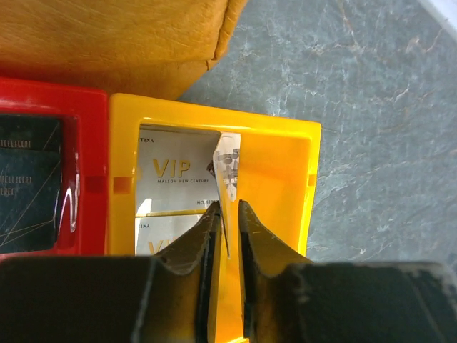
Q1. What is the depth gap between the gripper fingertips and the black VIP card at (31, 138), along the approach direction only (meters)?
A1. Approximately 0.021 m.

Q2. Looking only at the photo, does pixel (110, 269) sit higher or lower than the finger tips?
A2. Lower.

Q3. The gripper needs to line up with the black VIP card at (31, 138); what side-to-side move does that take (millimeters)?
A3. 99 mm left.

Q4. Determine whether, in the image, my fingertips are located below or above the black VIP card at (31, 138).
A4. Below.

